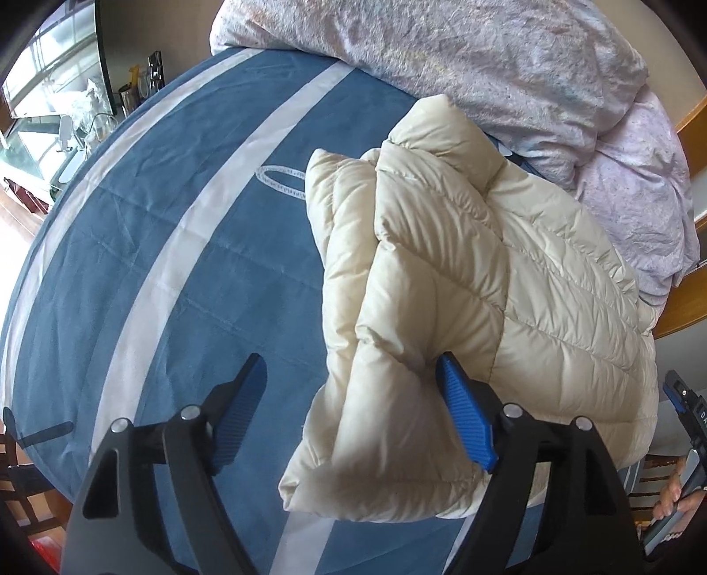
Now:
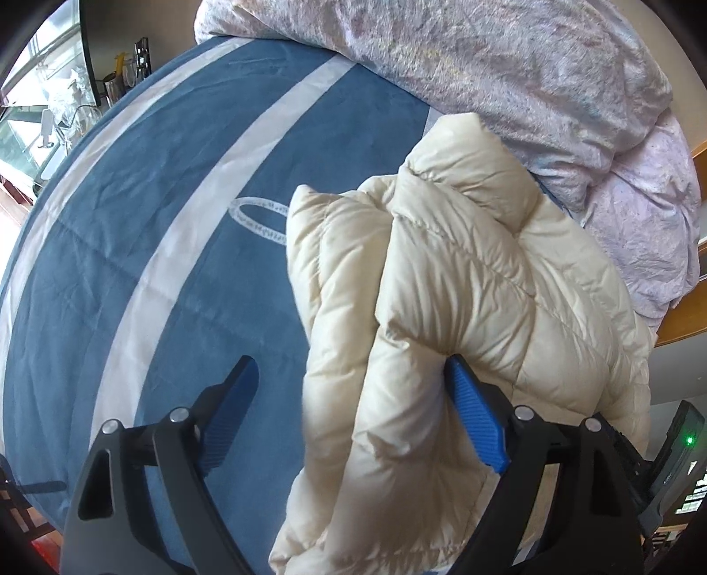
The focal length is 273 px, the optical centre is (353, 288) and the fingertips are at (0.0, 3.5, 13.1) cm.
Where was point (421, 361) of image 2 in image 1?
[409, 264]
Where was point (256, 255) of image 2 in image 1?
[278, 206]
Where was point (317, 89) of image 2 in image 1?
[322, 89]
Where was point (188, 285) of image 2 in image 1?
[221, 227]
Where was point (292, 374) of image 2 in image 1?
[309, 297]
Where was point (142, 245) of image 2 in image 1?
[181, 199]
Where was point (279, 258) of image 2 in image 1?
[297, 208]
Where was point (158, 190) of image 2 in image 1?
[194, 161]
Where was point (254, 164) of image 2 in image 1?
[275, 142]
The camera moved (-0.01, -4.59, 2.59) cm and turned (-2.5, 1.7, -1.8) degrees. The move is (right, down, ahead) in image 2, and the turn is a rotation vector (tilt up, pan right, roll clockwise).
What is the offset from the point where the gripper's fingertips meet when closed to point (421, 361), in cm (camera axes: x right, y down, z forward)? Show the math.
Match in image 1: (409, 264)
Lens distortion: small
Corrected for the turn = (409, 264) rotated by (2.5, -1.7, 1.8) degrees = (402, 254)
Shift in y = 254 - 361 = -107 px
Pixels from centre = 254 - 288 = -34 px
Depth = (focal length * move down - pixels from centre * move ahead) / shift = (273 * (-4.59) - (-34) * 2.59) / (-107) = (-1253.07 - (-88.06)) / (-107) = -1165.01 / (-107) = 10.9 cm
Right of the camera ≈ 2.8 cm
Down from the camera ≈ 3.1 cm
From the fingertips = (right, down, depth) - fingertips = (2.8, 3.1, 10.9) - (0.0, 3.5, 13.1) = (2.8, -0.4, -2.2) cm
Between the fingers? maybe
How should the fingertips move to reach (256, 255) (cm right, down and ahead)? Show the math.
Match in image 1: (278, 206)
Lens distortion: small
Corrected for the turn = (278, 206) rotated by (2.5, -1.7, 1.8) degrees = (271, 190)
Shift in y = 190 - 255 = -65 px
Pixels from centre = 190 - 288 = -98 px
Depth = (focal length * move down - pixels from centre * move ahead) / shift = (273 * (-4.59) - (-98) * 2.59) / (-65) = (-1253.07 - (-253.82)) / (-65) = -999.25 / (-65) = 15.4 cm
Right of the camera ≈ -5.7 cm
Down from the camera ≈ -1.9 cm
From the fingertips = (right, down, depth) - fingertips = (-5.7, -1.9, 15.4) - (0.0, 3.5, 13.1) = (-5.7, -5.4, 2.3) cm
Between the fingers? no
